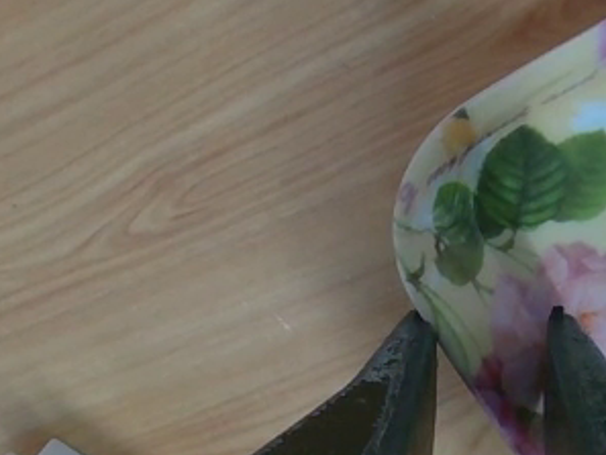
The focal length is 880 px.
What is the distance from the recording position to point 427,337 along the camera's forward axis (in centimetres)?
13.0

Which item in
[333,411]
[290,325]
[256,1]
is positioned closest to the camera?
[333,411]

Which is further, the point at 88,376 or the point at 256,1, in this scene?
the point at 88,376

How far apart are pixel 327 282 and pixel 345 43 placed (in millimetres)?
42

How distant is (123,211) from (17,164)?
0.019 meters

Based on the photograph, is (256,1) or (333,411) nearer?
(333,411)

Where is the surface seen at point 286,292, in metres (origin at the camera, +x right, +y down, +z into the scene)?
(-0.002, 0.011, 0.160)

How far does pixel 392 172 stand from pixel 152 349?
0.193 feet

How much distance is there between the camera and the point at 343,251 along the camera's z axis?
0.154 meters

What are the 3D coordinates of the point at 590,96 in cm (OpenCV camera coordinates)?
(4.3, -2.0, 12.8)

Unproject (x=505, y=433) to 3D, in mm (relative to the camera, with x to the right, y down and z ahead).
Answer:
(36, 37, 153)

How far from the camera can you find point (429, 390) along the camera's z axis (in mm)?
115

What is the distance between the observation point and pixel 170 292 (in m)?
0.166

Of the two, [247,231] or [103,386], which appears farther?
[103,386]

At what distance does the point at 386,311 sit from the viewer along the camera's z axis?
156mm

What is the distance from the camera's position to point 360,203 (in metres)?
0.149

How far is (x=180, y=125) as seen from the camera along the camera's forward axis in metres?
0.152

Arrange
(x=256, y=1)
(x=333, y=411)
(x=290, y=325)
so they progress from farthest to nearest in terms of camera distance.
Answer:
(x=290, y=325) > (x=256, y=1) > (x=333, y=411)

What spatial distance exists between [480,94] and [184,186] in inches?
2.12

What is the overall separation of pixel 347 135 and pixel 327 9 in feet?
0.066

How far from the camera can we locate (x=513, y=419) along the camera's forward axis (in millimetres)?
147

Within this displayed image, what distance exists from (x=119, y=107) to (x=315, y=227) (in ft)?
0.121

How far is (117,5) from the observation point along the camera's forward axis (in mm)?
146
